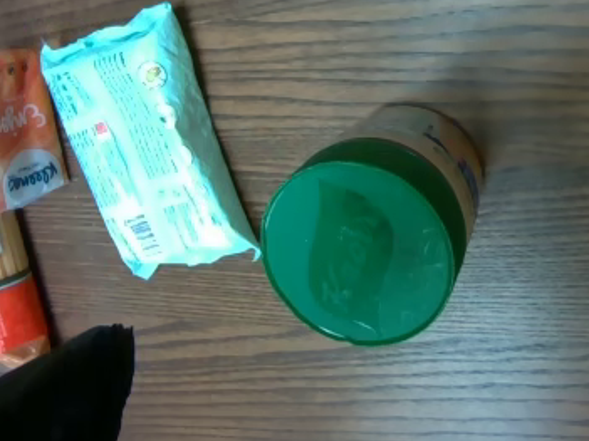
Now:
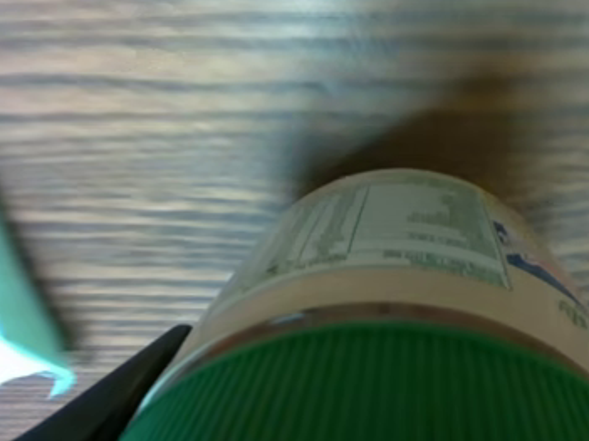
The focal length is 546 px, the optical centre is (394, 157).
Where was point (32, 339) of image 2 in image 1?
[245, 232]
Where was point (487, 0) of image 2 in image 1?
[478, 63]
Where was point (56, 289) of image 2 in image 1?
[253, 207]
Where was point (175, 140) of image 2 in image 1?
[318, 130]
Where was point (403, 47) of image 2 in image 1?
[435, 86]
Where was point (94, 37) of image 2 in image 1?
[281, 77]
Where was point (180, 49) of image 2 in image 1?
[323, 84]
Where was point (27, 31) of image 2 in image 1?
[249, 73]
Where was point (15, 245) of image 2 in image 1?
[235, 183]
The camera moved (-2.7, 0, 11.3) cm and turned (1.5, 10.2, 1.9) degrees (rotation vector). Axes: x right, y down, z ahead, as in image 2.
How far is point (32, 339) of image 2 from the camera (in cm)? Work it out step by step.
In image 1: (245, 232)
Lens distortion: small
With the camera's turn undone = (245, 232) rotated by (-1.5, -10.2, -1.9) degrees = (136, 259)
Shift in x = 136 − 32 = 104 px
Pixels from centre = 136 − 394 = -258 px
Depth = (focal length × move right − pixels from centre × move ahead) ÷ shift = (546 × (-2.7) − (-258) × 11.3) ÷ 104 = (-1474.2 − (-2915.4)) ÷ 104 = 1441.2 ÷ 104 = 13.9 cm
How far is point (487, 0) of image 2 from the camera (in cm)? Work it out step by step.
In image 1: (478, 63)
Lens distortion: small
With the camera's turn undone = (478, 63) rotated by (-1.5, -10.2, -1.9) degrees = (377, 78)
Shift in x = 377 − 487 = -110 px
Pixels from centre = 377 − 394 = -17 px
Depth = (focal length × move right − pixels from centre × move ahead) ÷ shift = (546 × (-2.7) − (-17) × 11.3) ÷ (-110) = (-1474.2 − (-192.1)) ÷ (-110) = -1282.1 ÷ (-110) = 11.7 cm
